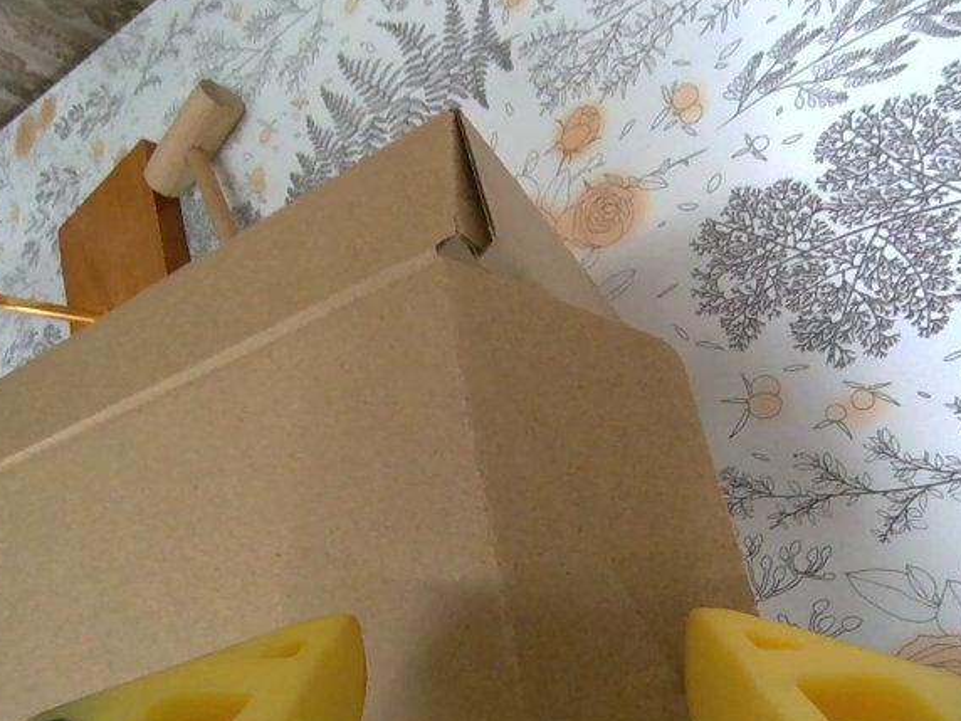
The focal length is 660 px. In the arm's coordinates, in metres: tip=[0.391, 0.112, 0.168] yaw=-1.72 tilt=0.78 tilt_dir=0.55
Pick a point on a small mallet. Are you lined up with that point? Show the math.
Small mallet: pixel (202, 142)
Where the gripper would land, going straight down: (529, 641)
Gap right in the picture ≈ -0.300 m
Gap up in the picture ≈ 0.227 m
Picture right, in the arm's axes = (cos(yaw), sin(yaw)) = (cos(-1.72), sin(-1.72)) = (-0.149, -0.989)
Picture up, in the arm's axes = (-sin(yaw), cos(yaw)) = (0.989, -0.149)
Move = gap right · picture right + gap up · picture up = -0.300 · (-0.149, -0.989) + 0.227 · (0.989, -0.149) = (0.269, 0.263) m
New position = tip + move = (0.391, 0.112) + (0.269, 0.263) = (0.660, 0.375) m
Length of the move = √(0.269² + 0.263²) = 0.376 m
Lined up (within 0.02 m)? 0.376 ≥ 0.02, so no
